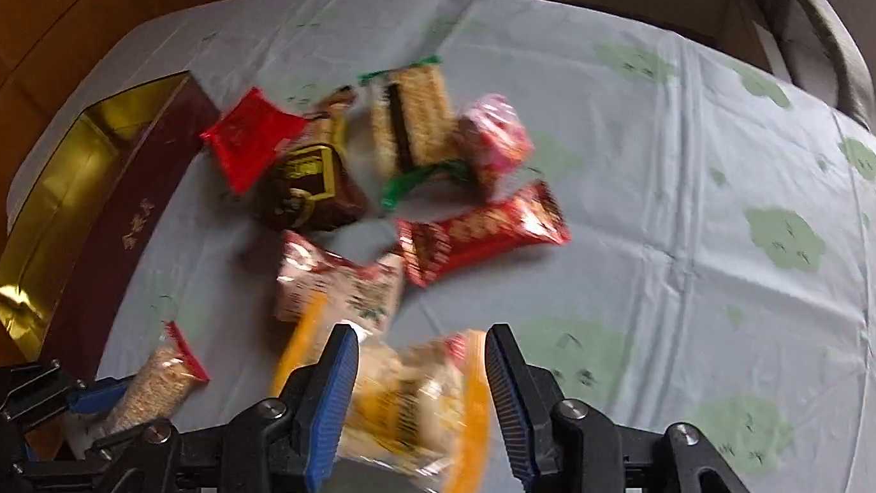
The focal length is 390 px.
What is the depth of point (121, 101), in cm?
33.3
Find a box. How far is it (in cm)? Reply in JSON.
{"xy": [101, 168], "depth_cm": 35.0}
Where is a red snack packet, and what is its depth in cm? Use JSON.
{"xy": [434, 248], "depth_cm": 18.5}
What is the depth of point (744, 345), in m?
0.142
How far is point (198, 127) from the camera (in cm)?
29.0
